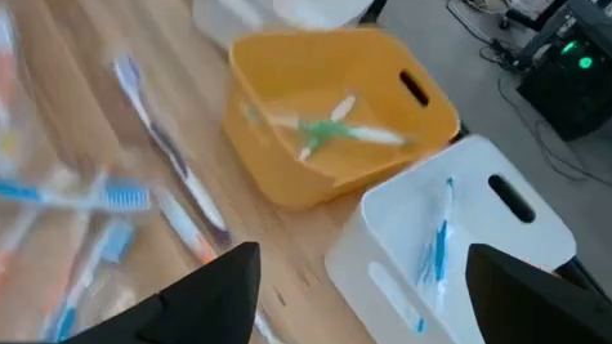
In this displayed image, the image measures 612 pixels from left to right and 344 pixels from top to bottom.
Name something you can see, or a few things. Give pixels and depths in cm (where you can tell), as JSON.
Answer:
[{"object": "white bin", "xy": [454, 264]}, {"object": "orange bin", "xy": [325, 110], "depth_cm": 44.5}]

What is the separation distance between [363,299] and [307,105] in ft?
0.70

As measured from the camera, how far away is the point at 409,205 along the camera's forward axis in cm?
40.6

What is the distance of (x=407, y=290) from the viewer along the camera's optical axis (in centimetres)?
27.2

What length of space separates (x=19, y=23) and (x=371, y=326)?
14.90 inches

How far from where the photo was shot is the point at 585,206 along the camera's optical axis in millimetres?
2235

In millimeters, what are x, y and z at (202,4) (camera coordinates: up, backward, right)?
(166, -427, -102)

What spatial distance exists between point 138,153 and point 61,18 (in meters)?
0.16

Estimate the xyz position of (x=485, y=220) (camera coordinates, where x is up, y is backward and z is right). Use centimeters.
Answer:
(-5.0, -41.7, 18.3)

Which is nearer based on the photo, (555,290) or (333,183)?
(555,290)

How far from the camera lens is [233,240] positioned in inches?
12.68

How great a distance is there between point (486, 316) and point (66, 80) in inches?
14.25

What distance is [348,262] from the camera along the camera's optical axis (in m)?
0.31

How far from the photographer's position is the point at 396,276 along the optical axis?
0.907 ft

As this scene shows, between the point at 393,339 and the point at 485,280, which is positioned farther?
the point at 393,339

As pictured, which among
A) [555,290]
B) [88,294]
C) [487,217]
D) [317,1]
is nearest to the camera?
[555,290]

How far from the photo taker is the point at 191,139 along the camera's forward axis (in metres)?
0.36

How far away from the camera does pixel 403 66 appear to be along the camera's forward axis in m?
0.44
